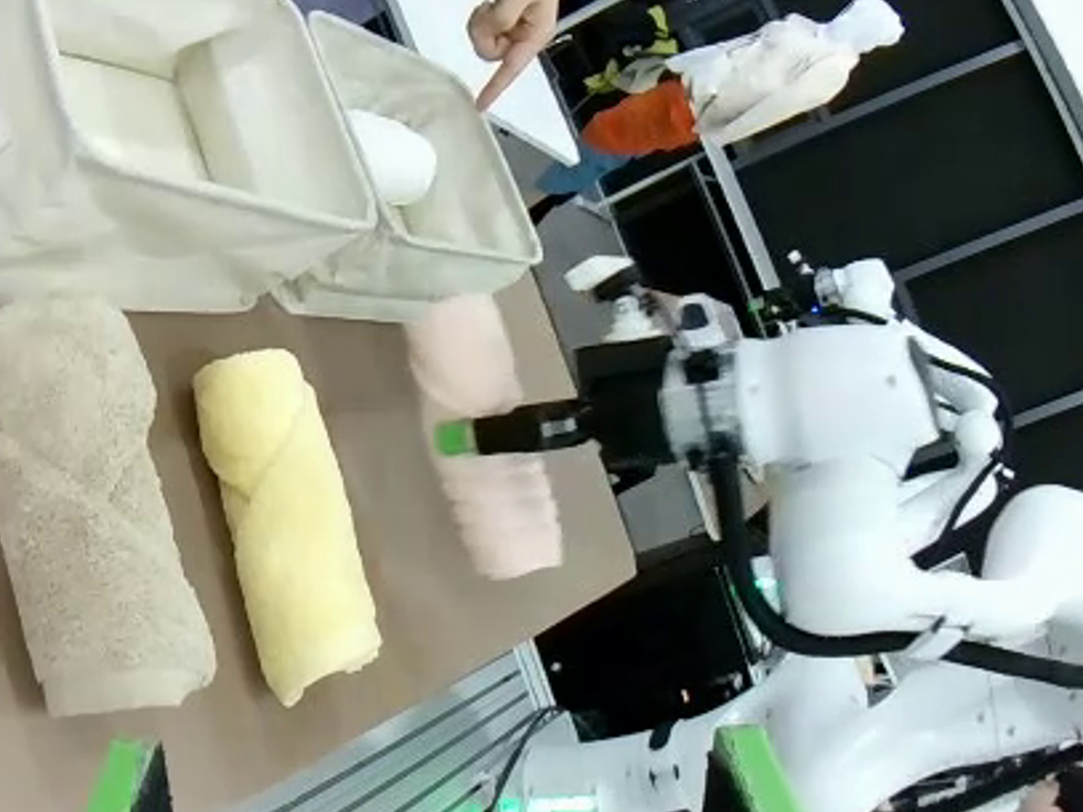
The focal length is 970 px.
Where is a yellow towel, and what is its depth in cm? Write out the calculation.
Position in the image: (259, 421)
Edge pixels: (244, 356), (328, 675)
Apparent span = √((328 - 244)² + (675 - 356)²) = 330 px
Real span ≈ 20.4 cm
Depth = focal length · real span / apparent span = 970 · 20.4 / 330 = 60.0 cm
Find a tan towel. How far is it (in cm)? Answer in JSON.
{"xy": [113, 618], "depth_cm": 42.2}
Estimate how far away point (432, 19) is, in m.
1.298
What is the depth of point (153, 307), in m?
0.622
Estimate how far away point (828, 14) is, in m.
3.979
